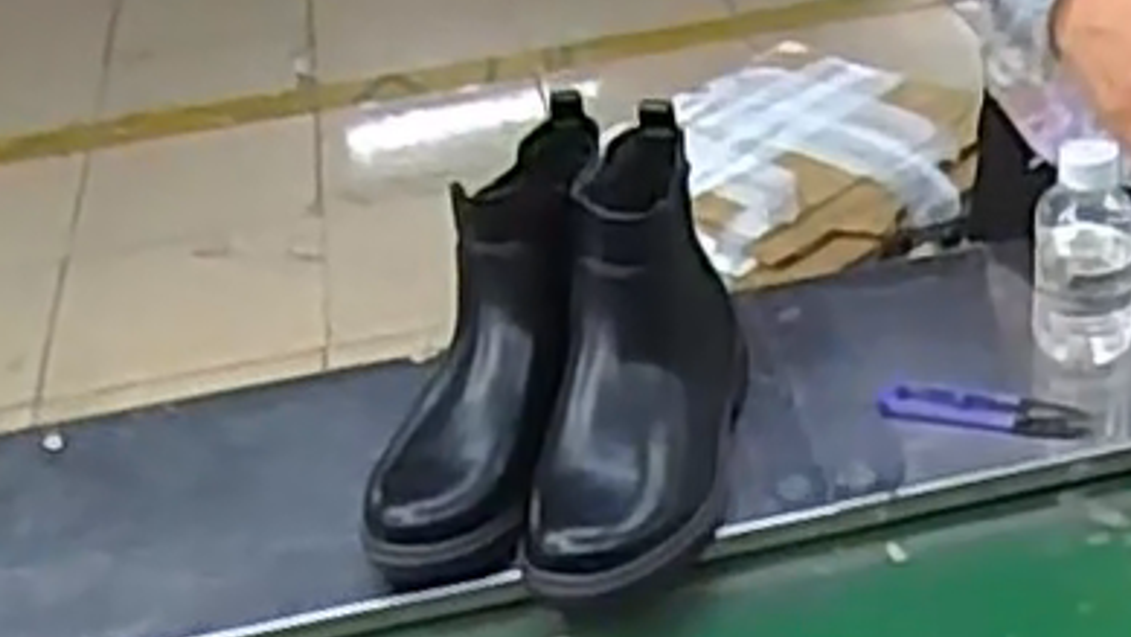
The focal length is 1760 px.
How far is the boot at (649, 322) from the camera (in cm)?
93.8
